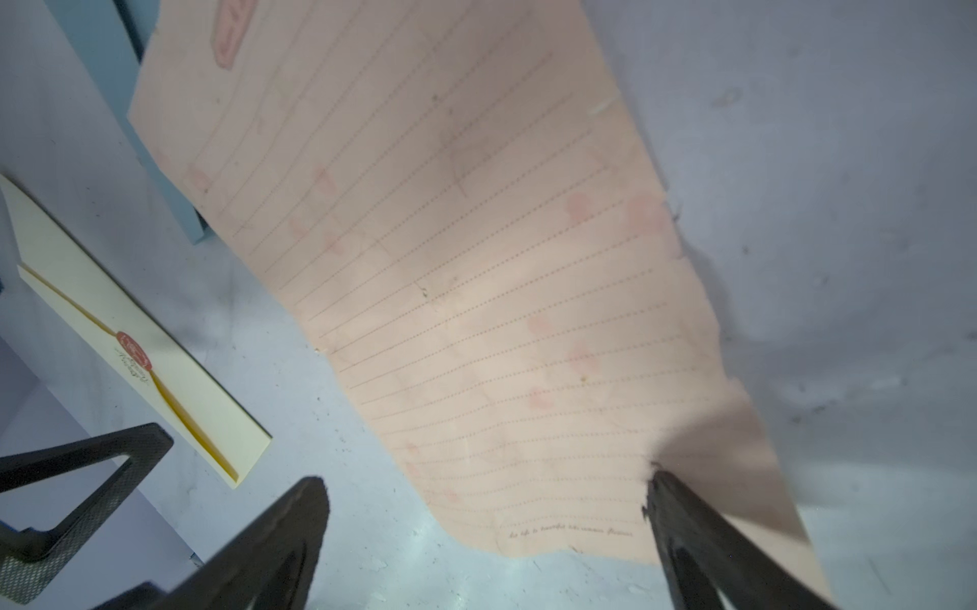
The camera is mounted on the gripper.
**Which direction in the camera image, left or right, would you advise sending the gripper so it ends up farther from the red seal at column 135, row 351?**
right

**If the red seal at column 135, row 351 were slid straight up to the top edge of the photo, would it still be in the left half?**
yes

